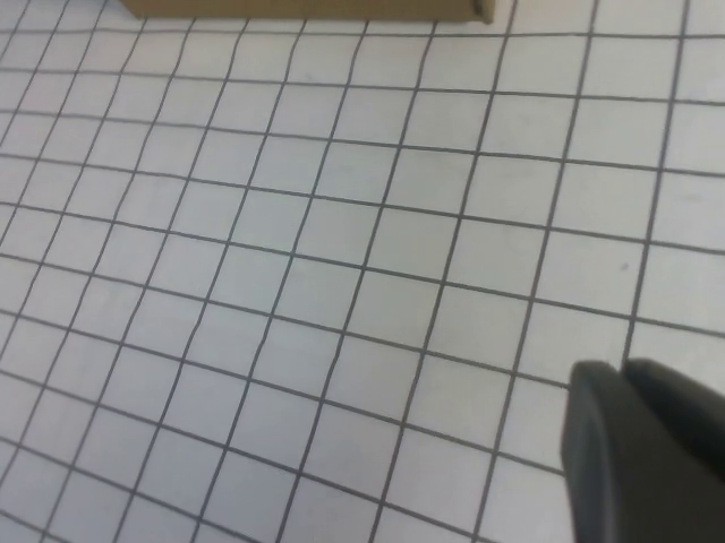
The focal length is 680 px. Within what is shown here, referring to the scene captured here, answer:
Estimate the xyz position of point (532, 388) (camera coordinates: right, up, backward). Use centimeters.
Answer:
(8.7, -5.3, -33.3)

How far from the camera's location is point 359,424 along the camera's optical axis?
1.182ft

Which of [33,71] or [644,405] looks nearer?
[644,405]

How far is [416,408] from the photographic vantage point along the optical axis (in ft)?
1.15

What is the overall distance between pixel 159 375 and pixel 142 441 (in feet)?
0.13

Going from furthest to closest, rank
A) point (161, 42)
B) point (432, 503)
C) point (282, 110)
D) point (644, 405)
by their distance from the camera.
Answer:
point (161, 42)
point (282, 110)
point (432, 503)
point (644, 405)

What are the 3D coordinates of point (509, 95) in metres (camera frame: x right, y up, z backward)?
(0.090, 0.107, -0.398)

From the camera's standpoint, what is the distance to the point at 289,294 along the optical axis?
1.330ft

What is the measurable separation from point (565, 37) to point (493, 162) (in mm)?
87

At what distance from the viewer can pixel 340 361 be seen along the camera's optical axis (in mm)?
377

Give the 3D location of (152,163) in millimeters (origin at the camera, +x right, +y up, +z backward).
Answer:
(-143, 82, -488)

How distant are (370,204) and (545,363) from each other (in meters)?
0.14

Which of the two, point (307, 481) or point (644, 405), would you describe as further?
point (307, 481)

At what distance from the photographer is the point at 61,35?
0.58 m

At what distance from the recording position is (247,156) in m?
0.46

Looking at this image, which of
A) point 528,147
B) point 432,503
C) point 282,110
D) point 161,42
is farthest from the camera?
point 161,42

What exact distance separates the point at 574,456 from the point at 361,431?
0.25m

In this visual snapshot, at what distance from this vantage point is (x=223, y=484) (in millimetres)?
378

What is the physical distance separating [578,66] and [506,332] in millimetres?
161

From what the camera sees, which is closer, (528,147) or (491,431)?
(491,431)

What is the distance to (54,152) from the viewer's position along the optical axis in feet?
1.75

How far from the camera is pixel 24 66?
1.931 feet

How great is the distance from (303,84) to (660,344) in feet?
0.91
